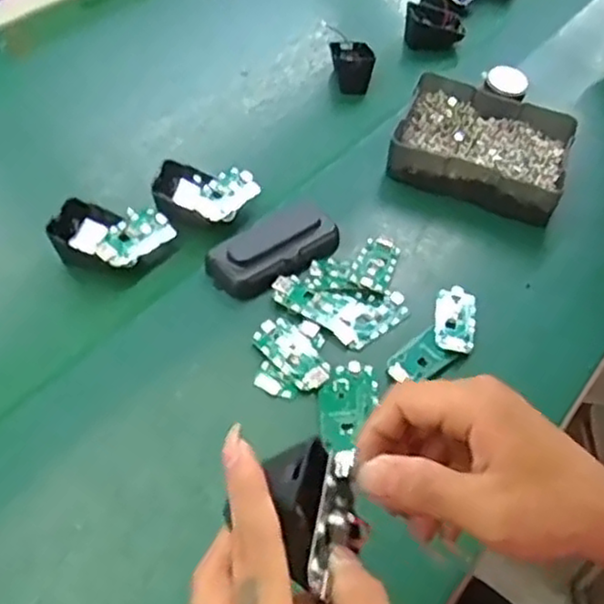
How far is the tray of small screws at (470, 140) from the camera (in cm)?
66.5
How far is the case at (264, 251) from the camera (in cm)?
56.4
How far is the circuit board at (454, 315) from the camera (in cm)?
55.4
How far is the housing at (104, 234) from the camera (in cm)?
56.2
